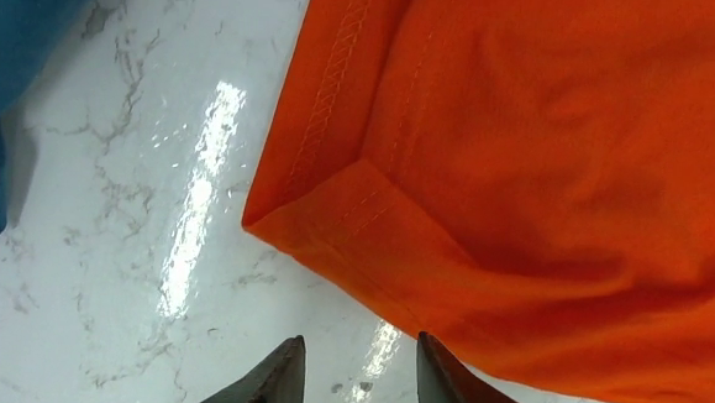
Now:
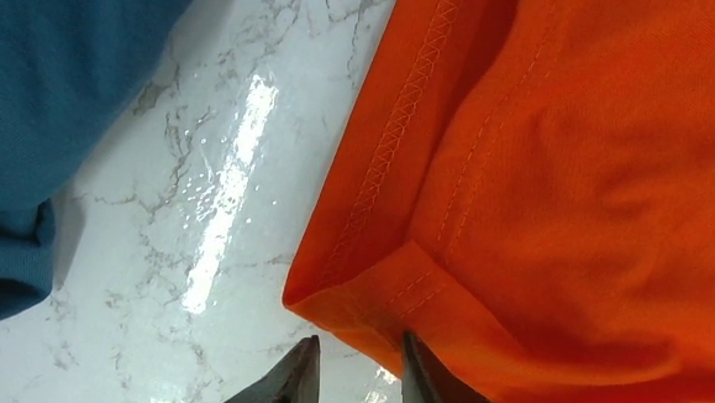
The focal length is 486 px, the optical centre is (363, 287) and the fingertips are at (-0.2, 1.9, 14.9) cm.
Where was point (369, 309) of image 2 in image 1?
[325, 224]
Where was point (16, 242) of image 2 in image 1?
out of view
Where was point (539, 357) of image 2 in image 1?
[494, 275]
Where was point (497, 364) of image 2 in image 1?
[453, 283]
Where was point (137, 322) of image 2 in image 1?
[97, 259]
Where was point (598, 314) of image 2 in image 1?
[548, 229]
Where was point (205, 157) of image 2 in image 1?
[157, 83]
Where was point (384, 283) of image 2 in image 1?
[339, 197]
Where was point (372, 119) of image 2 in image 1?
[320, 40]
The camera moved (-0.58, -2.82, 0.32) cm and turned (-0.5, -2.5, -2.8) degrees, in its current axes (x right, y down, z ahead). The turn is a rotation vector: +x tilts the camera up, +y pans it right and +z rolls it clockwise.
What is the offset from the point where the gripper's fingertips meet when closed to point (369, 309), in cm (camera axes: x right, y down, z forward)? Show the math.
Match in image 1: (325, 224)
Lens distortion: small
Corrected for the turn = (325, 224) rotated by (0.5, 2.5, 2.8) degrees = (349, 219)
Shift in y = 219 − 309 = -90 px
Pixels from centre = 219 − 287 = -68 px
Depth = (focal length × move down − pixels from centre × move ahead) / shift = (486 × (-2.82) − (-68) × 0.32) / (-90) = (-1370.52 − (-21.76)) / (-90) = -1348.76 / (-90) = 15.0 cm
Right of the camera = (x − centre x) × depth / focal length = (369 − 363) × 15.0 / 486 = 0.2 cm
Down from the camera = (y − centre y) × depth / focal length = (309 − 287) × 15.0 / 486 = 0.7 cm
From the fingertips = (right, down, depth) − fingertips = (0.2, 0.7, 15.0) − (-0.2, 1.9, 14.9) = (0.4, -1.2, 0.1) cm
Between the fingers? maybe
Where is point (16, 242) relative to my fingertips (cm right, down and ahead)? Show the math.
Match in image 1: out of view, so can't triangulate
Depth ≈ 13.8 cm
Right of the camera = (x − centre x) × depth / focal length = (16 − 363) × 13.8 / 486 = -9.9 cm
Down from the camera = (y − centre y) × depth / focal length = (242 − 287) × 13.8 / 486 = -1.3 cm
From the fingertips = (right, down, depth) − fingertips = (-9.9, -1.3, 13.8) − (-0.2, 1.9, 14.9) = (-9.7, -3.2, -1.1) cm
Between the fingers? no
